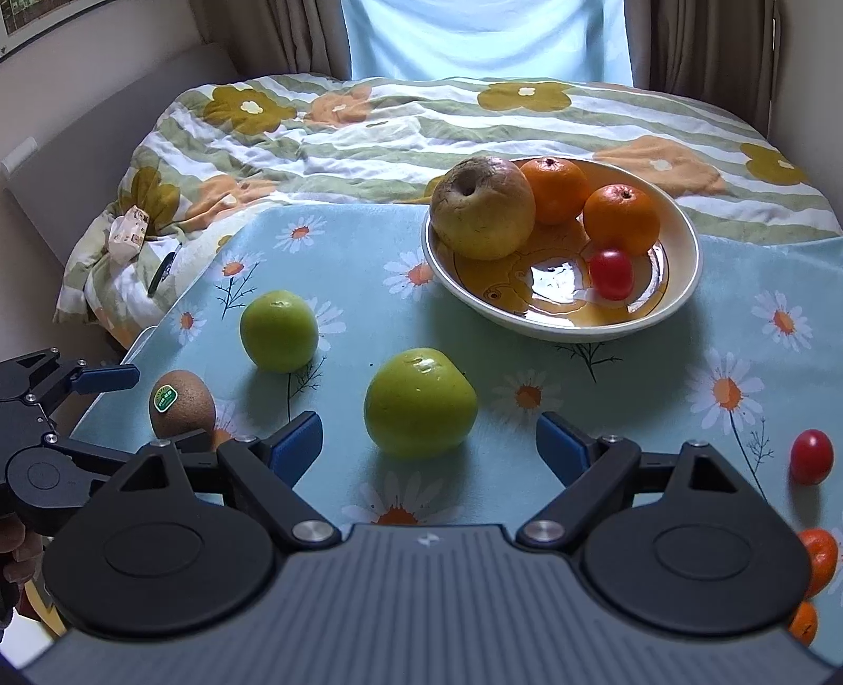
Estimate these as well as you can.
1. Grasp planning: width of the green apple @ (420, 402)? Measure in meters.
Somewhere near 0.055m.
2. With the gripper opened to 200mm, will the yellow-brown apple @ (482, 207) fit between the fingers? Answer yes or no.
Yes.
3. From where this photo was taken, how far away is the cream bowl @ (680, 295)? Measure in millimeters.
Estimated at 197mm.
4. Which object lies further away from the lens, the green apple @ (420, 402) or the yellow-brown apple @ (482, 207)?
the yellow-brown apple
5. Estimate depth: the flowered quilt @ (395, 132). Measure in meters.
Estimated at 0.904m.
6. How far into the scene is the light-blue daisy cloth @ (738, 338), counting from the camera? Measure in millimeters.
206mm, roughly.
